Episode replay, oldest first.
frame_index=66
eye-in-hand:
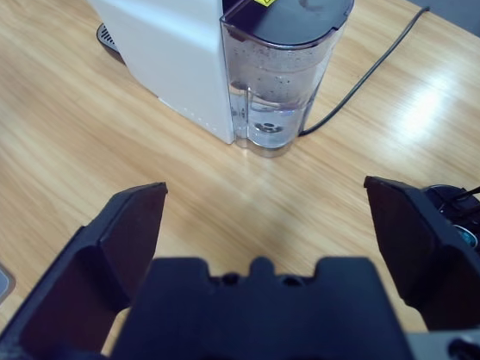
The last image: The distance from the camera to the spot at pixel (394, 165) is 32.2 centimeters.
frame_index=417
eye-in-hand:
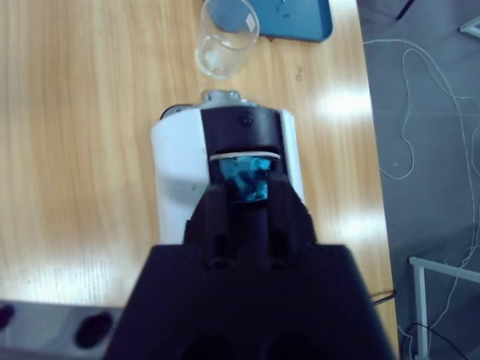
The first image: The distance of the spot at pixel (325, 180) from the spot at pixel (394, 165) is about 9.5 centimeters.
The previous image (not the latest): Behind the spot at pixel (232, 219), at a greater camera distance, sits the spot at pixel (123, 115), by 6.3 centimeters.
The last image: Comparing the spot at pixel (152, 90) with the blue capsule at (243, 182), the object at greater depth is the spot at pixel (152, 90).
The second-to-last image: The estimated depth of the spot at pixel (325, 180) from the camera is 31.7 centimeters.
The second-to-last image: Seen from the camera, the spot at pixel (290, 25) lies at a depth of 18.5 centimeters.
